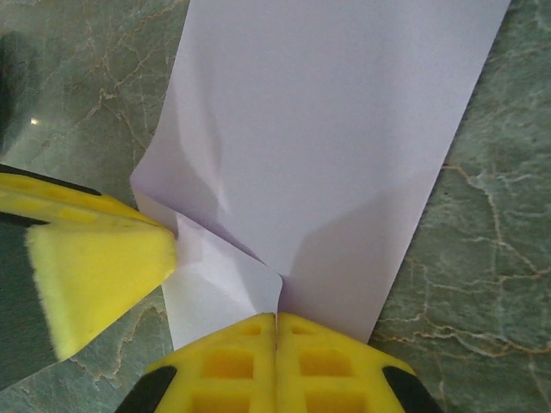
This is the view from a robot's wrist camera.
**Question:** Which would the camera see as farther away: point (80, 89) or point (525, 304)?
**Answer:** point (80, 89)

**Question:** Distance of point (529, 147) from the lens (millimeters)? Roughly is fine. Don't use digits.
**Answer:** sixty-four millimetres

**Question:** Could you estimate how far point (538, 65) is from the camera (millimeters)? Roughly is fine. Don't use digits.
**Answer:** sixty-three millimetres

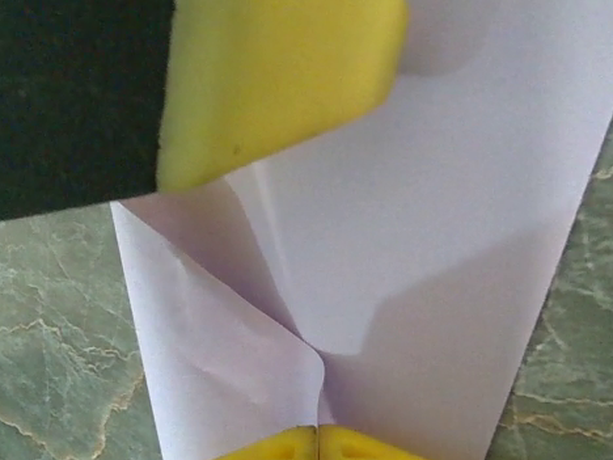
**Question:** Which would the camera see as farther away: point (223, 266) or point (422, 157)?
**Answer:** point (223, 266)

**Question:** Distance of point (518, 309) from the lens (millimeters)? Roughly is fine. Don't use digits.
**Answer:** seventy-nine millimetres

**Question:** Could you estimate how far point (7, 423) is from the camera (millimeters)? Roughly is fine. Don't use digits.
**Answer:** one hundred sixty-seven millimetres

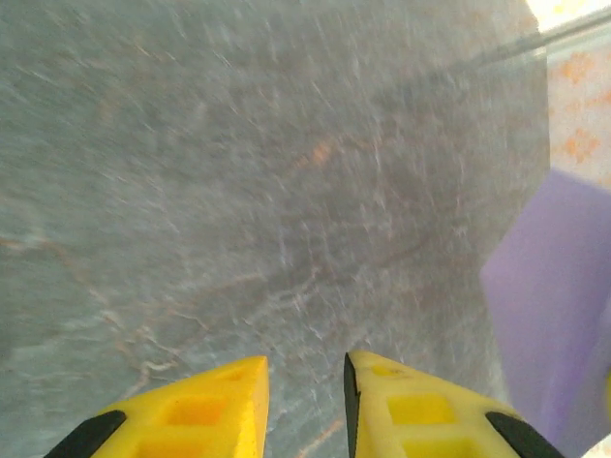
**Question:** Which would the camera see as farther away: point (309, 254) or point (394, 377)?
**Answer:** point (309, 254)

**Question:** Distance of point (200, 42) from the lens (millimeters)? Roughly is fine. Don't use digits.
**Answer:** one hundred eighty-three millimetres

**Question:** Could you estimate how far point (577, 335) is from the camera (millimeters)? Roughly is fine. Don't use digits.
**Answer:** two hundred seventeen millimetres

